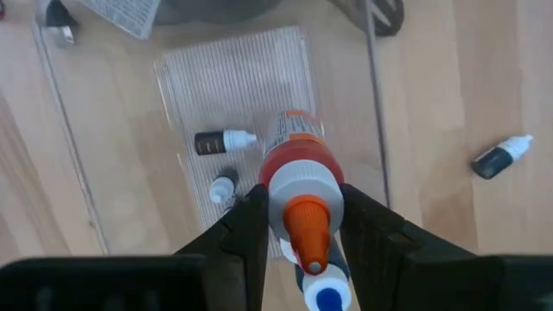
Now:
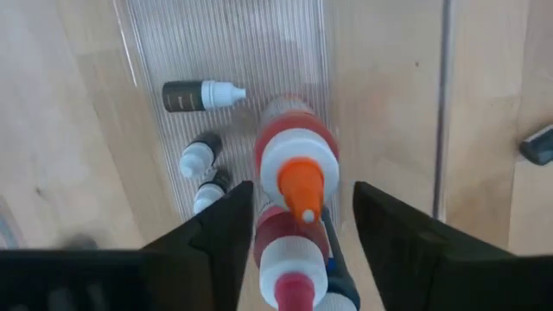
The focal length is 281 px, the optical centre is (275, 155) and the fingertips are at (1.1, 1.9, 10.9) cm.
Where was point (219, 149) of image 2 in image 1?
[237, 181]
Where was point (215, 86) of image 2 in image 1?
[233, 134]
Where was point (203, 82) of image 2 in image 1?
[224, 131]
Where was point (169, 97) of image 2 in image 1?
[200, 144]
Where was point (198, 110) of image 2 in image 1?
[221, 152]
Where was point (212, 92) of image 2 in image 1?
[232, 138]
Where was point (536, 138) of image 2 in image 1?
[481, 159]
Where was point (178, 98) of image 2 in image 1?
[206, 144]
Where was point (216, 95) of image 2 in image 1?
[234, 140]
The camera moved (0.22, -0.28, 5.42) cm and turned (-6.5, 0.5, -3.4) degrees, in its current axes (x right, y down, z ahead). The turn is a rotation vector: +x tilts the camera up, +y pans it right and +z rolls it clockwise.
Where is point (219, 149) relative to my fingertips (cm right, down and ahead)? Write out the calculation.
Same point in image 1: (237, 181)
Lens distortion: small
Corrected for the turn = (237, 181) rotated by (6.5, -0.5, 3.4) degrees = (234, 147)
Shift in x = 234 - 219 = 15 px
Pixels from centre = 234 - 275 = -41 px
Depth = (focal length · move right - pixels from centre · move ahead) / shift = (281 · 0.22 - (-41) · 5.42) / 15 = (61.82 - (-222.22)) / 15 = 284.04 / 15 = 18.9 cm
Right of the camera = (x - centre x) · depth / focal length = (219 - 275) · 18.9 / 281 = -3.8 cm
Down from the camera = (y - centre y) · depth / focal length = (149 - 155) · 18.9 / 281 = -0.4 cm
Offset = (right, down, depth) - fingertips = (-3.8, -0.4, 18.9) - (1.1, 1.9, 10.9) = (-4.9, -2.3, 8.0) cm
Between the fingers? no
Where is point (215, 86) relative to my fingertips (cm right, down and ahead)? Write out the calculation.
Same point in image 1: (233, 134)
Lens distortion: small
Corrected for the turn = (233, 134) rotated by (6.5, -0.5, 3.4) degrees = (232, 99)
Shift in x = 232 - 215 = 17 px
Pixels from centre = 232 - 275 = -43 px
Depth = (focal length · move right - pixels from centre · move ahead) / shift = (281 · 0.22 - (-43) · 5.42) / 17 = (61.82 - (-233.06)) / 17 = 294.88 / 17 = 17.3 cm
Right of the camera = (x - centre x) · depth / focal length = (215 - 275) · 17.3 / 281 = -3.7 cm
Down from the camera = (y - centre y) · depth / focal length = (86 - 155) · 17.3 / 281 = -4.2 cm
Offset = (right, down, depth) - fingertips = (-3.7, -4.2, 17.3) - (1.1, 1.9, 10.9) = (-4.8, -6.1, 6.4) cm
Between the fingers? no
